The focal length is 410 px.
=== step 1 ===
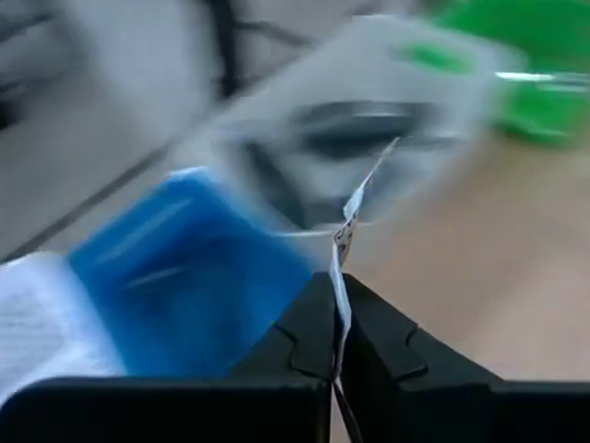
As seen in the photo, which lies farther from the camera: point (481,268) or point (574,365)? point (481,268)
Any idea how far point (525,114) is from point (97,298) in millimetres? 339
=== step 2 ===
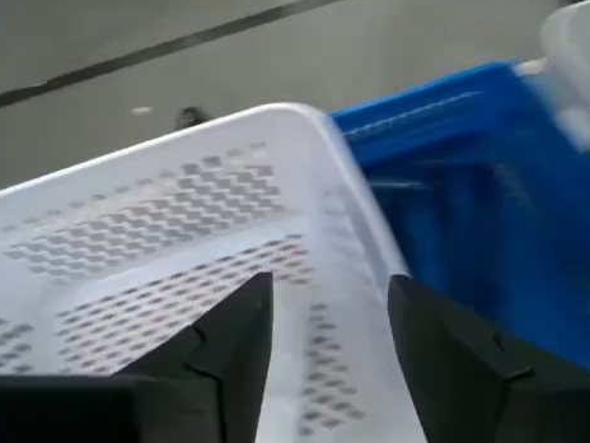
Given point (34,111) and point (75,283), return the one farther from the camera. point (34,111)
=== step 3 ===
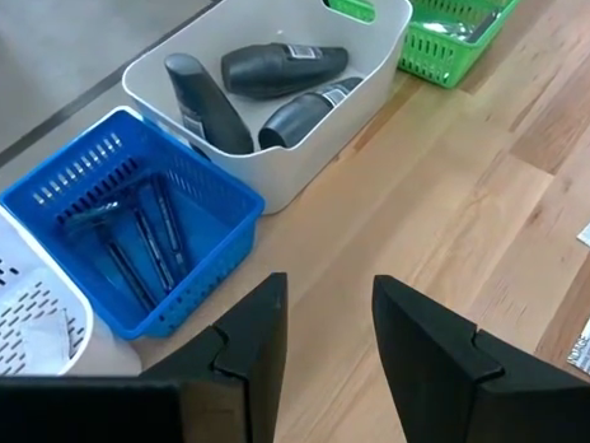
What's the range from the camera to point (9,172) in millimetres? 1534
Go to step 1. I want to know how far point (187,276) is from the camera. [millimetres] 309
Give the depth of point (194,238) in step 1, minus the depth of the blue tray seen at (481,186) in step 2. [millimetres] 90
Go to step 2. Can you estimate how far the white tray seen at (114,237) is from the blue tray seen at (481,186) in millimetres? 204
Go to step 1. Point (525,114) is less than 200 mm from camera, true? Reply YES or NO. NO
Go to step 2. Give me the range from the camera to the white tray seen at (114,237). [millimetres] 213
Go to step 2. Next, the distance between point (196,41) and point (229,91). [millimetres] 322
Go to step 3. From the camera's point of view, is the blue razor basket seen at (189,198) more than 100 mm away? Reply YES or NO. YES
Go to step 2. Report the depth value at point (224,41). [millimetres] 1586
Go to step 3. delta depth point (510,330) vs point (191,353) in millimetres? 192
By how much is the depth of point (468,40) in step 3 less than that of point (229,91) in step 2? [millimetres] 1107
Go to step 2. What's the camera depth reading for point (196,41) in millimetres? 1610
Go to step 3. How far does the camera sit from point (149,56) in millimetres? 303
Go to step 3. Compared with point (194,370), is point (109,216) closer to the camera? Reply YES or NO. NO
